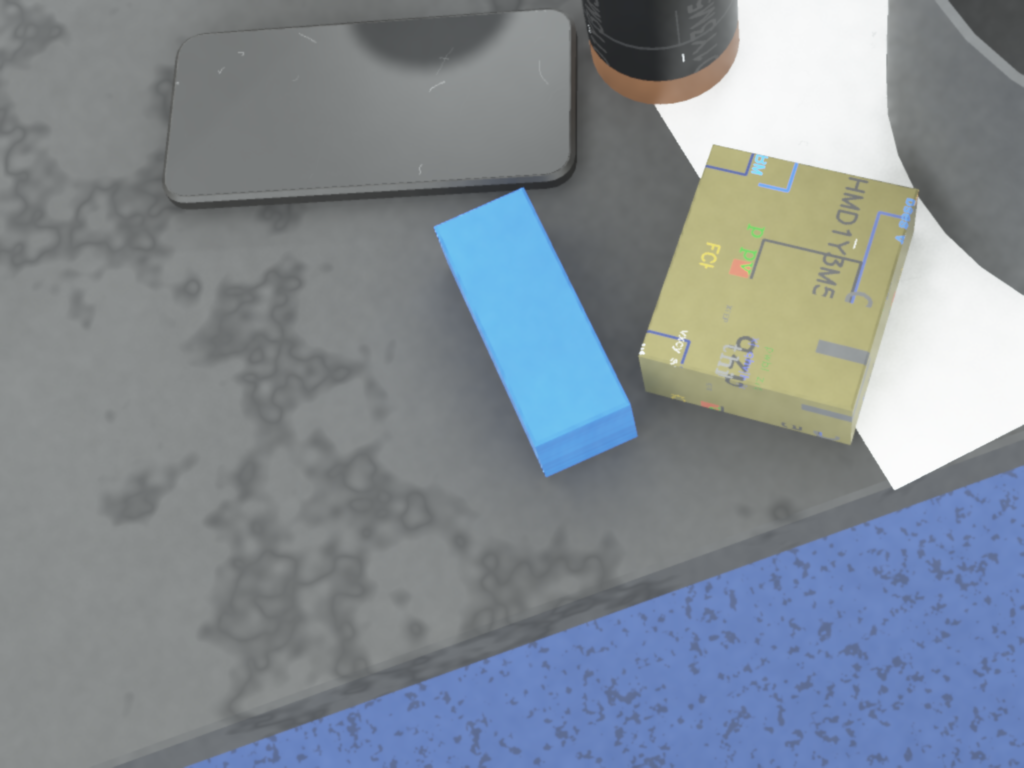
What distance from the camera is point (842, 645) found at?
1.372 metres

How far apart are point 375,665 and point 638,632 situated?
2.792 feet

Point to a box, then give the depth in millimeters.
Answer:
[779, 292], 565 millimeters

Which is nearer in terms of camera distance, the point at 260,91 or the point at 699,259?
the point at 699,259

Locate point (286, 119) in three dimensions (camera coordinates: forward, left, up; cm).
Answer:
(64.5, 8.1, 9.5)

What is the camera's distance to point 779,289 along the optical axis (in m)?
0.566

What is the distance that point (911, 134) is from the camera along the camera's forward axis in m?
0.582

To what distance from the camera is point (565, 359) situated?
568 millimetres

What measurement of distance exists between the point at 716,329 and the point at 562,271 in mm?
54

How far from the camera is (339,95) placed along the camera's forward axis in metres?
0.646

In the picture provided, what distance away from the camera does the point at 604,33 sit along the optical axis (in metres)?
0.607

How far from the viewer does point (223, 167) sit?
2.102ft

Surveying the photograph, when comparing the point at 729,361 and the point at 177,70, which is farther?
the point at 177,70

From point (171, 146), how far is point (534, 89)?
0.133 meters

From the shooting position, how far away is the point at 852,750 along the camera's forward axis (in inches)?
52.72

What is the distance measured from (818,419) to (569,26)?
0.178 metres

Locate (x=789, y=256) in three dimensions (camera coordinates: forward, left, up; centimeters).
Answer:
(57.0, -8.8, 4.0)

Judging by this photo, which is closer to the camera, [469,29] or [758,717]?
[469,29]
